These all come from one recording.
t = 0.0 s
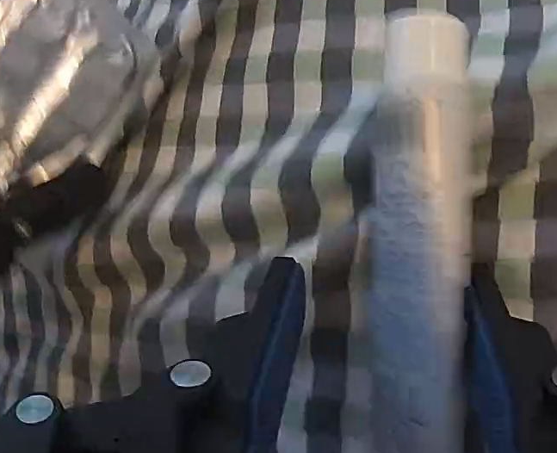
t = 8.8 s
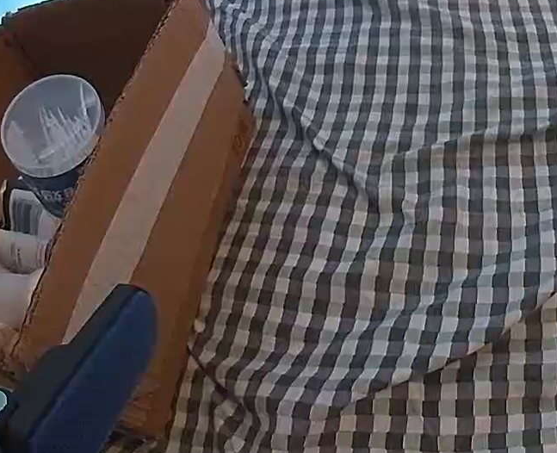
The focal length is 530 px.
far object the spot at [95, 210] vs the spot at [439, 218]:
The spot at [439, 218]
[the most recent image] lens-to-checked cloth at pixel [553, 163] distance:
33 cm
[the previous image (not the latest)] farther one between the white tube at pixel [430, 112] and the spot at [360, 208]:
The spot at [360, 208]
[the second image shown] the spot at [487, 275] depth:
30 cm
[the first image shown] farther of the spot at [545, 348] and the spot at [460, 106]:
The spot at [460, 106]
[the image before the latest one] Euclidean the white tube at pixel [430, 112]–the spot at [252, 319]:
6 cm
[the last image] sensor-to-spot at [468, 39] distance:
40 cm
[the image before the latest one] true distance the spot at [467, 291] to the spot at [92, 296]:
13 cm
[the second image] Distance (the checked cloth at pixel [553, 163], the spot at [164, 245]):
26 cm
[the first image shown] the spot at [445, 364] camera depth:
10 cm
